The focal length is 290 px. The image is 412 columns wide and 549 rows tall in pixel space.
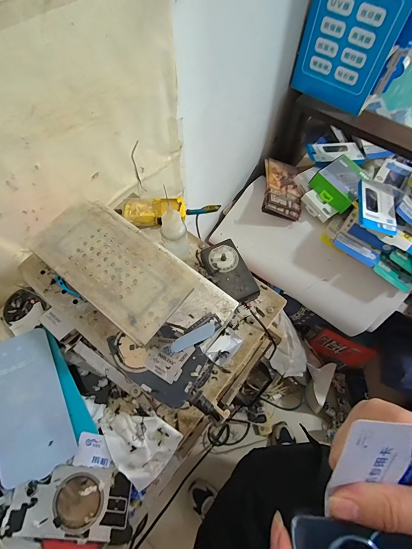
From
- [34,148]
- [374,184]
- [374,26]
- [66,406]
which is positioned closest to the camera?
[66,406]

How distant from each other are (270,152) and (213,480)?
128.6 cm

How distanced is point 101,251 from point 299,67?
82.7 centimetres

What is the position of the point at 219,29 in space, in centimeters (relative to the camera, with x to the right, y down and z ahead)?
(2.6, -46.9, 55.5)

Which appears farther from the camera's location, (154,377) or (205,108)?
(205,108)

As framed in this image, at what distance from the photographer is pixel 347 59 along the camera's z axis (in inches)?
28.08

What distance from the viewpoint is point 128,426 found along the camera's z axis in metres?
0.34

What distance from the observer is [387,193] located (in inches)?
32.61

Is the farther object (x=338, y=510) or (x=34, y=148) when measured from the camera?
(x=34, y=148)

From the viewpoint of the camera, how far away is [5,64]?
0.31m

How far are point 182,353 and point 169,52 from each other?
1.512 ft

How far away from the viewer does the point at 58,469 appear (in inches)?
12.84

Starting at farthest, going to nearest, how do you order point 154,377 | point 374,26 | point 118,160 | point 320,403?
point 320,403
point 374,26
point 118,160
point 154,377

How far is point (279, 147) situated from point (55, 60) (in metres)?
0.78

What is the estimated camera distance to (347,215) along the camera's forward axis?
91.0 centimetres

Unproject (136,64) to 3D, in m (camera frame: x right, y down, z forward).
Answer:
(-0.102, -0.309, 0.428)

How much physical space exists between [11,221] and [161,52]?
0.34 metres

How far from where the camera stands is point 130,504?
1.046 feet

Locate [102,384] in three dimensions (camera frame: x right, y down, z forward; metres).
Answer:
(-0.130, 0.137, 0.362)

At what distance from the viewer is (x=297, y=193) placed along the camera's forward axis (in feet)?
3.08

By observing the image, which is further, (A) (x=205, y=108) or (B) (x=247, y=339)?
(A) (x=205, y=108)

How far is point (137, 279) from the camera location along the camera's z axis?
0.28 metres

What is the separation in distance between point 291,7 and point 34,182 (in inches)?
26.53
